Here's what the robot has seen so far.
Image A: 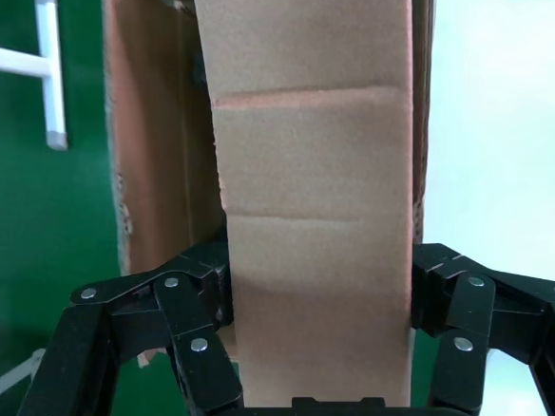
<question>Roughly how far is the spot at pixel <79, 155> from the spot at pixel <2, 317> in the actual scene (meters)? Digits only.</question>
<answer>0.82</answer>
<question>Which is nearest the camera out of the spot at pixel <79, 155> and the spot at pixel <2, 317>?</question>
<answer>spot at pixel <79, 155></answer>
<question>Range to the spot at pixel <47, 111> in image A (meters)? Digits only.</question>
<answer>1.35</answer>
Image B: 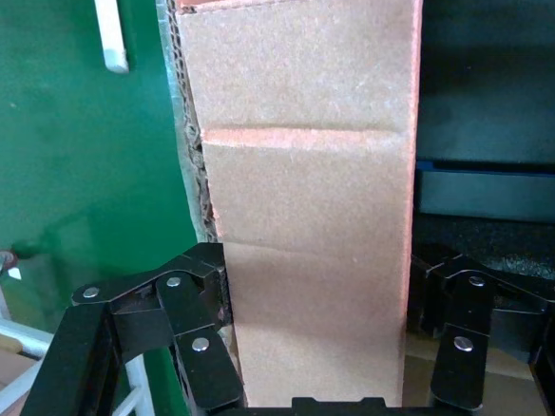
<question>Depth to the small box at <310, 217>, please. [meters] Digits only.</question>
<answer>0.12</answer>
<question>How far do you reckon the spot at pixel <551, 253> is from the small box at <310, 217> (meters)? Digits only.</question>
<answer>0.26</answer>
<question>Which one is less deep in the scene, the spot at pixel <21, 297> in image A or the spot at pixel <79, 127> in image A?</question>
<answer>spot at pixel <79, 127> in image A</answer>
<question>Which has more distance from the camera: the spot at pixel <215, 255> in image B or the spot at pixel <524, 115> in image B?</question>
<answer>spot at pixel <524, 115> in image B</answer>
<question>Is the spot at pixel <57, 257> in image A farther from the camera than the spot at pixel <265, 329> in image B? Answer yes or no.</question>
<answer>Yes</answer>
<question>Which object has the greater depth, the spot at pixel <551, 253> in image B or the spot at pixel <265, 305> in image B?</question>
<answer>spot at pixel <551, 253> in image B</answer>
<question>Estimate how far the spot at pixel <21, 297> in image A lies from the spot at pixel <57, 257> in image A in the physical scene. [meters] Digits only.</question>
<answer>0.28</answer>
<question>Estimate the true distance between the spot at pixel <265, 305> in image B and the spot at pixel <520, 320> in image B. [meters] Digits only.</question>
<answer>0.07</answer>
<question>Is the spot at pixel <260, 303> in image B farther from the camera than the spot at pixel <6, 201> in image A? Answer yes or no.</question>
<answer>No</answer>
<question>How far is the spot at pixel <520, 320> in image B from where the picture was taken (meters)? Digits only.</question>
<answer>0.11</answer>
